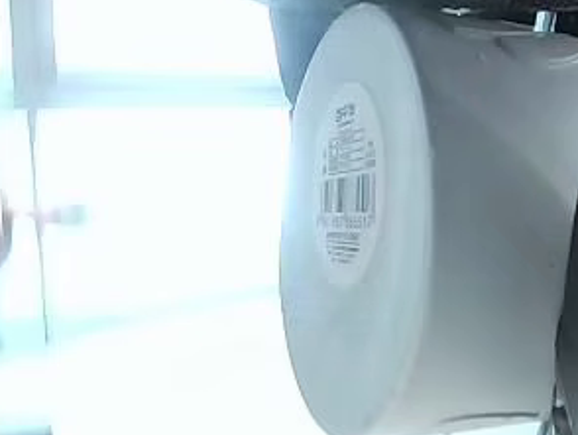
In this picture, how far from the camera is pixel 486,128 in metres? Format: JSON
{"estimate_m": 0.066}
So how far away from us is pixel 514,310 in this picture in metres? Format: JSON
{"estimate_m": 0.066}
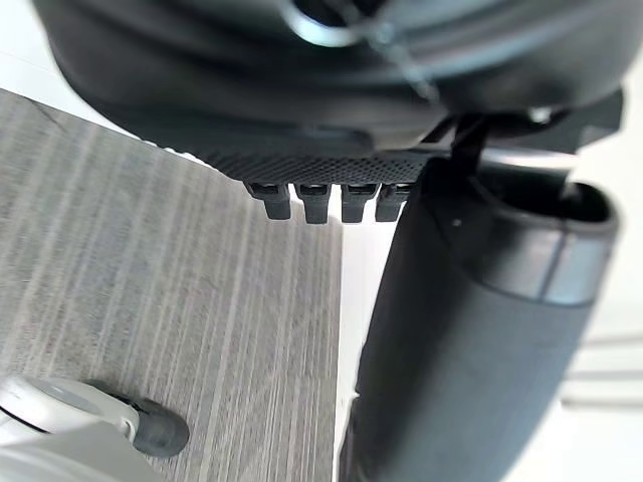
In this picture, how far from the camera is pixel 292,294 in metres? Format: JSON
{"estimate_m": 0.719}
So how far away from us is pixel 71,78 in this picture in metres? Format: JSON
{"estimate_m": 0.047}
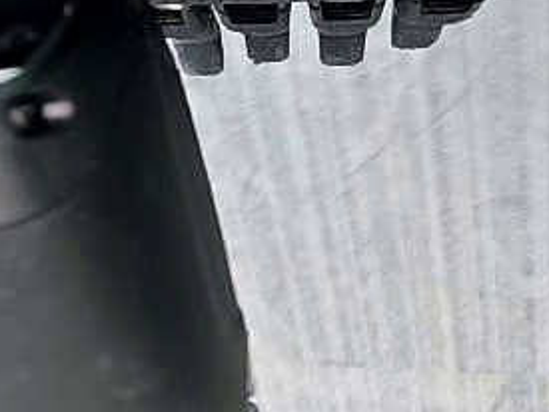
In this picture, how far from the camera is pixel 154,69 in metres? Format: JSON
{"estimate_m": 0.064}
So how far away from us is pixel 488,57 in this picture in metres? Format: JSON
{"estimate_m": 0.593}
